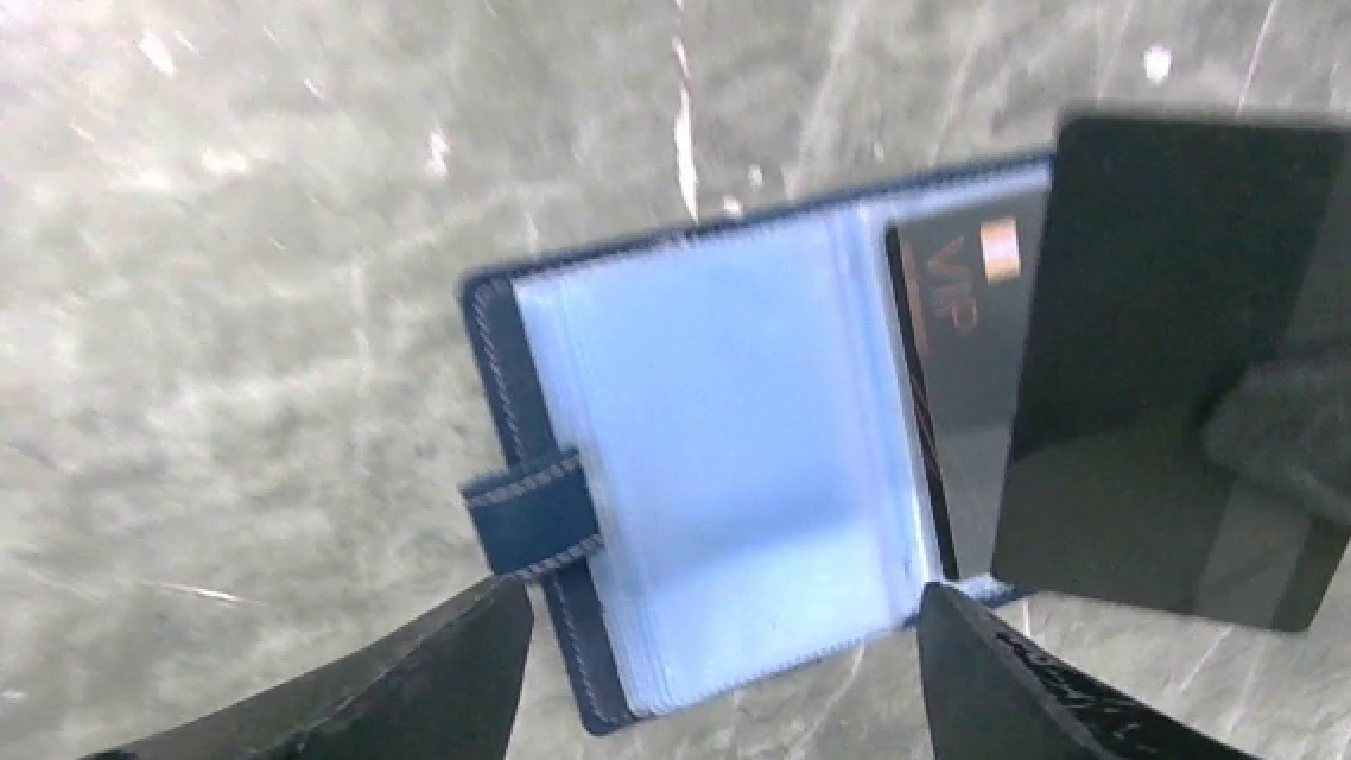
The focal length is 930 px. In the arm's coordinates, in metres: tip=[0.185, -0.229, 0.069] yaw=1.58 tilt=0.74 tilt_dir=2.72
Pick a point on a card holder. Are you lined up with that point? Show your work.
Card holder: at (708, 499)
Where the gripper would land if lowered vertically: (681, 535)
Error right in the picture: about 0.006 m
Error up in the picture: about 0.007 m
Picture right, in the arm's axes = (cos(yaw), sin(yaw)) = (cos(1.58), sin(1.58)) = (-0.009, 1.000)
Picture up, in the arm's axes = (-sin(yaw), cos(yaw)) = (-1.000, -0.009)
Move = error right * picture right + error up * picture up = 0.006 * (-0.009, 1.000) + 0.007 * (-1.000, -0.009) = (-0.007, 0.006) m
New position = tip + move = (0.185, -0.229) + (-0.007, 0.006) = (0.178, -0.223) m
Distance to move = sqrt((-0.007)^2 + 0.006^2) = 0.009 m
Lined up (within 0.02 m)? 0.009 < 0.02, so yes
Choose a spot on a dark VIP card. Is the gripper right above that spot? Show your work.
Dark VIP card: at (962, 262)
Where the gripper would land if lowered vertically: (681, 535)
Error right in the picture: about 0.064 m
Error up in the picture: about 0.056 m
Picture right, in the arm's axes = (cos(yaw), sin(yaw)) = (cos(1.58), sin(1.58)) = (-0.009, 1.000)
Picture up, in the arm's axes = (-sin(yaw), cos(yaw)) = (-1.000, -0.009)
Move = error right * picture right + error up * picture up = 0.064 * (-0.009, 1.000) + 0.056 * (-1.000, -0.009) = (-0.057, 0.063) m
New position = tip + move = (0.185, -0.229) + (-0.057, 0.063) = (0.128, -0.166) m
Distance to move = sqrt((-0.057)^2 + 0.063^2) = 0.085 m
Lined up (within 0.02 m)? 0.085 >= 0.02, so no
